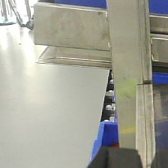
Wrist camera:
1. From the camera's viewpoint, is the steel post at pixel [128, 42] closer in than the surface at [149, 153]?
No
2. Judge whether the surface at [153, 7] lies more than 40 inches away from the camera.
No
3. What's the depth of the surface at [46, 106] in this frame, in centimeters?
208.1 centimeters
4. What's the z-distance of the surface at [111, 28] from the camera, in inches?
22.3 inches
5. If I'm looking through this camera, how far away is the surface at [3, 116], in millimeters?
2023 millimeters
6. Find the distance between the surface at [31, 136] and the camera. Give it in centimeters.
176.8 centimeters
